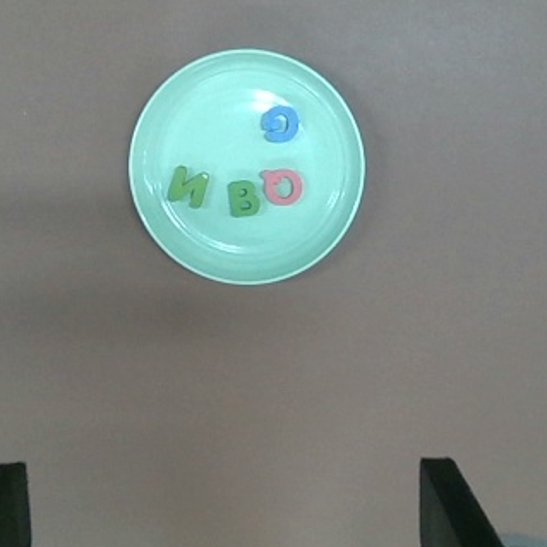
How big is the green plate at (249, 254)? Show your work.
Real size ≈ 19.7 cm
Edge pixels: (227, 281), (266, 51)
Size in the image = √((266 − 227)² + (281 − 51)²) = 233 px
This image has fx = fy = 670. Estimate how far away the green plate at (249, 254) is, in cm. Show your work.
Distance = focal length × real size ÷ size in the image = 670 × 19.7 ÷ 233 = 56.6 cm
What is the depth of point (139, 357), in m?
0.615
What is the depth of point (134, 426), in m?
0.628
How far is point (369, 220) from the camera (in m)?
0.586
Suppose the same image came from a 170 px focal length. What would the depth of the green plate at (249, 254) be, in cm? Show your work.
Distance = focal length × real size ÷ size in the image = 170 × 19.7 ÷ 233 = 14.4 cm
